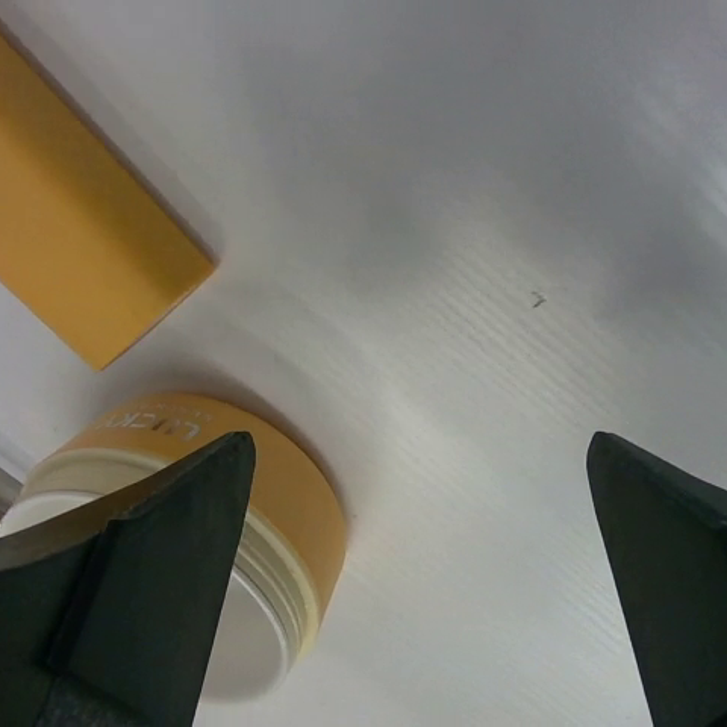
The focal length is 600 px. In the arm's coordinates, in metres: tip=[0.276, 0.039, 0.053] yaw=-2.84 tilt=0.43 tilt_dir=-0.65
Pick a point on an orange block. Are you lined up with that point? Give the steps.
Orange block: pixel (34, 196)
Going straight down, the gripper lands at: (457, 362)
Gap right in the picture ≈ -0.111 m
Gap up in the picture ≈ 0.052 m
Picture right, in the arm's axes = (cos(yaw), sin(yaw)) = (cos(-2.84), sin(-2.84)) = (-0.955, -0.297)
Picture up, in the arm's axes = (-sin(yaw), cos(yaw)) = (0.297, -0.955)
Move = gap right × picture right + gap up × picture up = -0.111 × (-0.955, -0.297) + 0.052 × (0.297, -0.955) = (0.121, -0.017) m
Target = tip + move = (0.276, 0.039) + (0.121, -0.017) = (0.397, 0.022) m
Distance to move = √(0.121² + (-0.017)²) = 0.122 m
Lined up (within 0.02 m)? 0.122 ≥ 0.02, so no
